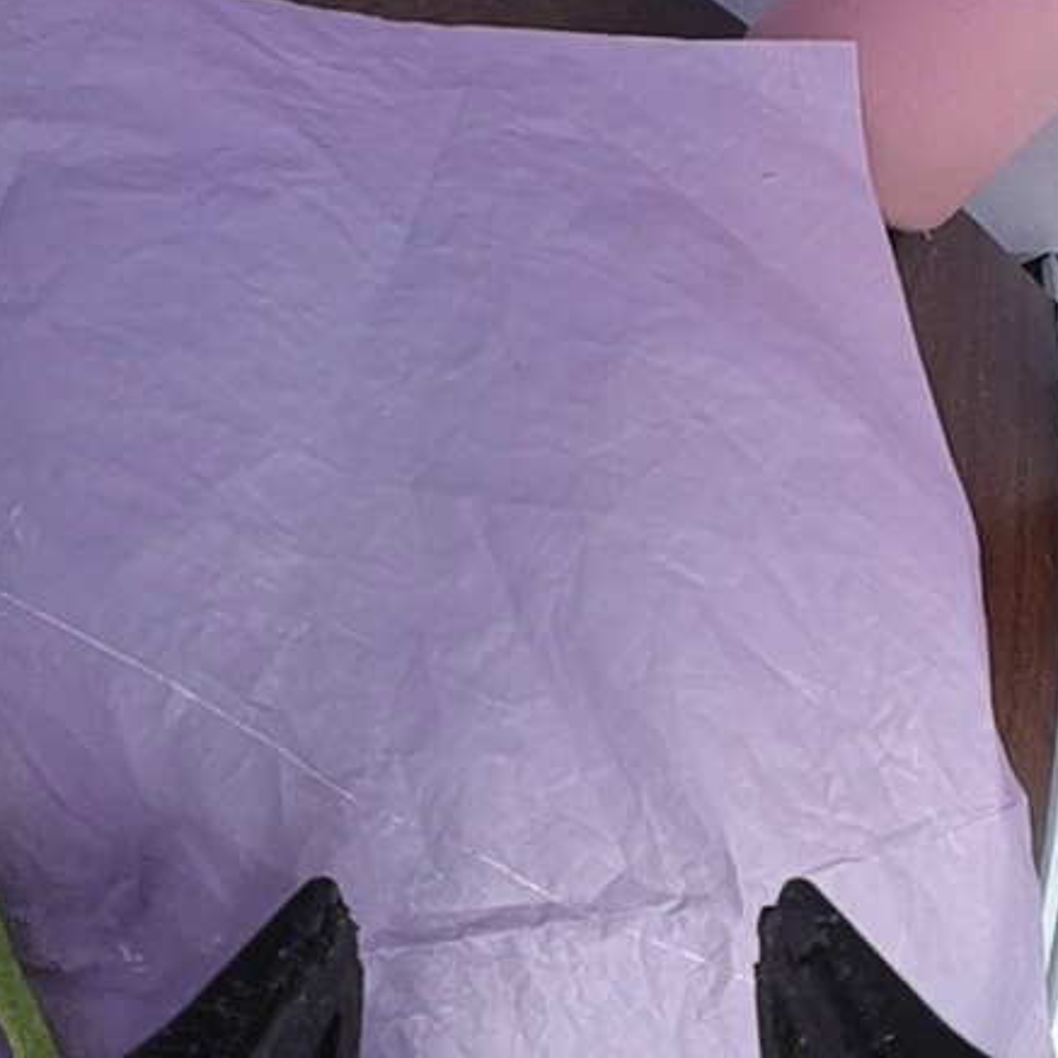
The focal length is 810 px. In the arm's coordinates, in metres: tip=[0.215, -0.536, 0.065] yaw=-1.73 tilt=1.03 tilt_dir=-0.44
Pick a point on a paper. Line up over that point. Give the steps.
Paper: at (424, 490)
Going straight down, the gripper lands at: (444, 924)
Gap right in the picture ≈ -0.011 m
Gap up in the picture ≈ 0.085 m
Picture right, in the arm's axes = (cos(yaw), sin(yaw)) = (cos(-1.73), sin(-1.73)) = (-0.159, -0.987)
Picture up, in the arm's axes = (-sin(yaw), cos(yaw)) = (0.987, -0.159)
Move = gap right * picture right + gap up * picture up = -0.011 * (-0.159, -0.987) + 0.085 * (0.987, -0.159) = (0.086, -0.003) m
New position = tip + move = (0.215, -0.536) + (0.086, -0.003) = (0.301, -0.539) m
Distance to move = sqrt(0.086^2 + (-0.003)^2) = 0.086 m
Lined up already (within 0.02 m)? 0.086 >= 0.02, so no
